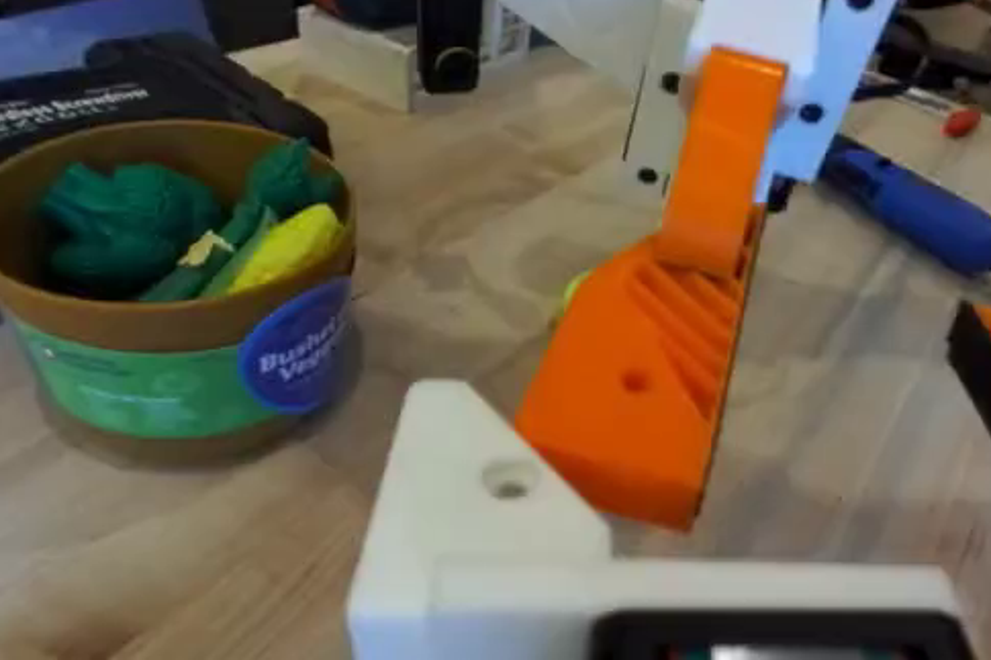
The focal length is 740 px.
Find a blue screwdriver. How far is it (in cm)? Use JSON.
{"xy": [955, 231], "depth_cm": 54.7}
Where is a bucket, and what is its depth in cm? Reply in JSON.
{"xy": [189, 381], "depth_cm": 27.6}
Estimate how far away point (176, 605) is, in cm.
27.0
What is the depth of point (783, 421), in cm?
40.4
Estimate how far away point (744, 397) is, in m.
0.413
